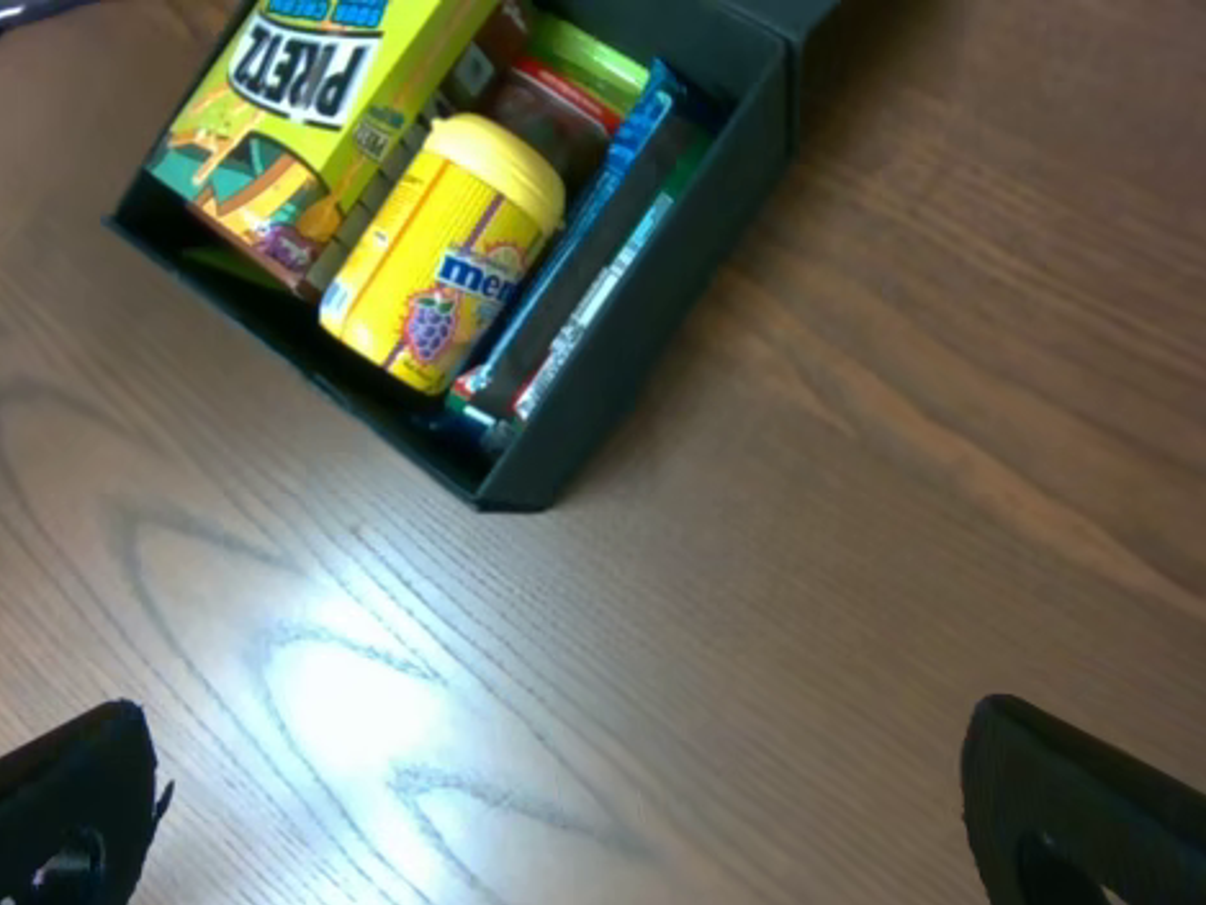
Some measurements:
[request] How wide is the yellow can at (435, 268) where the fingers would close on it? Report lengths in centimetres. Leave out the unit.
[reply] 5.5
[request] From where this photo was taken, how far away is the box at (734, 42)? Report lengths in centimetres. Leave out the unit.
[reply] 28.0
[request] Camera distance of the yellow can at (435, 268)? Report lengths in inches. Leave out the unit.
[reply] 11.3
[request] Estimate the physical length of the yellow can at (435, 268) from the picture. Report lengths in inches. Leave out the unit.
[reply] 3.6
